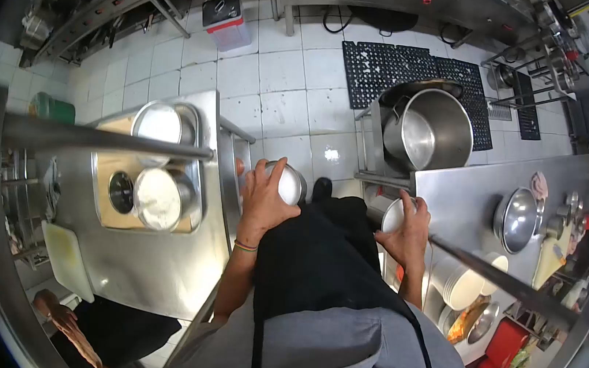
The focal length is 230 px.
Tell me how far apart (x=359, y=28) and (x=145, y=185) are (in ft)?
5.069

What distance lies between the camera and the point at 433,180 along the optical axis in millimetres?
539

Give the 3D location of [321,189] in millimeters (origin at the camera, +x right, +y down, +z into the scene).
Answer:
(160, 34, 1353)

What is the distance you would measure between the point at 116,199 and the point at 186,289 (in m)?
0.345

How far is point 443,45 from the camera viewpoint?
3.999 feet

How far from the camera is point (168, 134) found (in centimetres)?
44.1

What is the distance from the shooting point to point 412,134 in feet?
3.253

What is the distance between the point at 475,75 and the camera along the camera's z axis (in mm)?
1243

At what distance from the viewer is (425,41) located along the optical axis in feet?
4.036

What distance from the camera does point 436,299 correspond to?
0.560 metres

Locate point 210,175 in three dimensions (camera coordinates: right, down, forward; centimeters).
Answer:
(-22.0, -2.0, 56.5)

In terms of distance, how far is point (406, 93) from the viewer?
0.740 metres

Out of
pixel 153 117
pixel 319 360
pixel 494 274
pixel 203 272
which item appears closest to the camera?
pixel 319 360

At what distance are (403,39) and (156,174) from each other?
167.6 centimetres

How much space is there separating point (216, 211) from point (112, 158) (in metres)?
0.359

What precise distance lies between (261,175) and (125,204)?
17.82 inches

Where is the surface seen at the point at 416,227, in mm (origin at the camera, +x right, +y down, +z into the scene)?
(244, 91, 402)

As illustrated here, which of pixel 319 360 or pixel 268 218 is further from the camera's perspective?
pixel 268 218

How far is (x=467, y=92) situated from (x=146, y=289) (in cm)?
222.2

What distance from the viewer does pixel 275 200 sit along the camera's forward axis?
443 millimetres

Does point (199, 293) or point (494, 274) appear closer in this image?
point (494, 274)

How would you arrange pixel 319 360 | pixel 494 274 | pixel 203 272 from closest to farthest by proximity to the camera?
1. pixel 319 360
2. pixel 494 274
3. pixel 203 272

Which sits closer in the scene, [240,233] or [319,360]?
[319,360]
